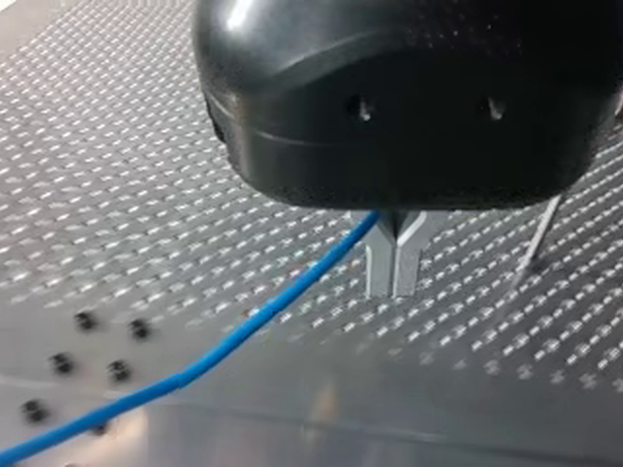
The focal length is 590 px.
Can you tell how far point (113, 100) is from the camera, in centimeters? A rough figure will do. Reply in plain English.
Seen from the camera, point (113, 100) lies at a depth of 54 cm.
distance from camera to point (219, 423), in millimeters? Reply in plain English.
From the lens, point (219, 423) is about 299 mm away.
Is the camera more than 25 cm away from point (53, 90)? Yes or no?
Yes.
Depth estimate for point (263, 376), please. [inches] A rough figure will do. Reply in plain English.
Point (263, 376) appears at a camera distance of 13 in.
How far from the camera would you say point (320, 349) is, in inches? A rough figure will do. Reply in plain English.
The z-distance from the camera to point (320, 349) is 14 in.
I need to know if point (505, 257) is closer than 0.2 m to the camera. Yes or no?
No.
